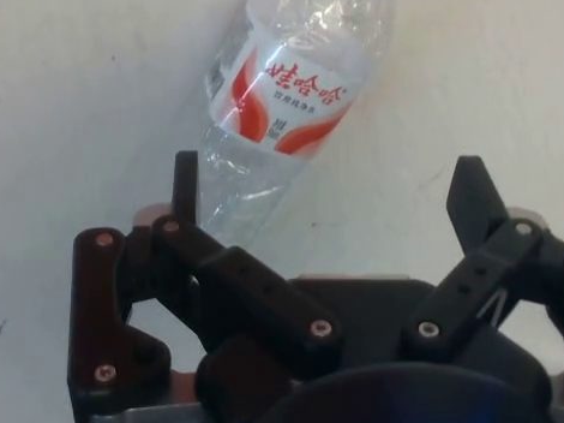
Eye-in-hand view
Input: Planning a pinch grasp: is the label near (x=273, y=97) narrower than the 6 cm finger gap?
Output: Yes.
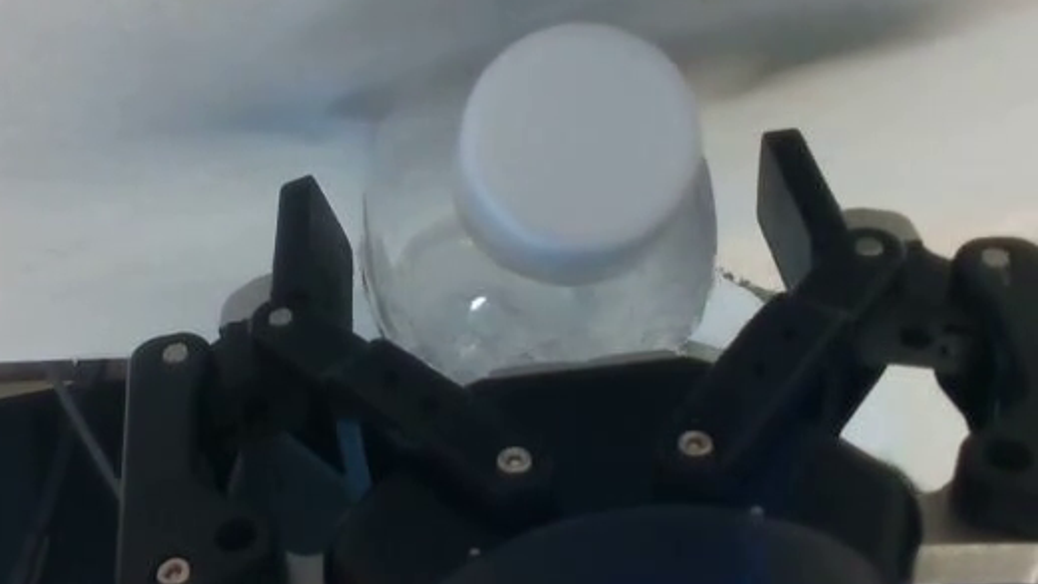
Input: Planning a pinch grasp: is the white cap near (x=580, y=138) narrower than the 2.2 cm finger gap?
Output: No.
